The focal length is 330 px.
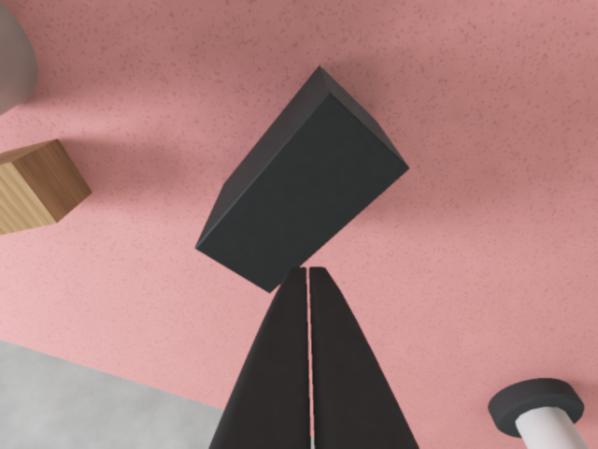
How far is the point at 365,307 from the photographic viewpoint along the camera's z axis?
0.944ft

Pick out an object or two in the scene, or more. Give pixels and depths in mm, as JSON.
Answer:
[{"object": "box", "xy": [300, 184], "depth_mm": 141}, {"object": "block", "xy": [38, 186], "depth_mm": 187}]

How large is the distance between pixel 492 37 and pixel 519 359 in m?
0.30

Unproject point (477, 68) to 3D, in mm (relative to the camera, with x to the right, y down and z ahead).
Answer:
(101, -88, 184)

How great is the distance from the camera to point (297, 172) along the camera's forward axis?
138 mm

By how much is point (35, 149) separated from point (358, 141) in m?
0.19

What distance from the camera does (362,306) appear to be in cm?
28.7

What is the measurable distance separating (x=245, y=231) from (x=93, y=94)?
130 mm

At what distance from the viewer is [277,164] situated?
0.14 m

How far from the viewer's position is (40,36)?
0.578 feet

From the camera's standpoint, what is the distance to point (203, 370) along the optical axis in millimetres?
341

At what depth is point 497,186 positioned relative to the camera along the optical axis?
0.732 ft

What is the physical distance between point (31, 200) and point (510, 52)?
0.923 ft

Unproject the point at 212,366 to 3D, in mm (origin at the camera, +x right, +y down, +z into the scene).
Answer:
(-89, 146, 336)

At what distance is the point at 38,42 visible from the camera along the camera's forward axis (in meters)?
0.18

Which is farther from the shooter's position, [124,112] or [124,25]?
[124,112]

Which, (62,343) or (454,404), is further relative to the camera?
(454,404)

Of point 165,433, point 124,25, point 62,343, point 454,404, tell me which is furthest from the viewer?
point 165,433
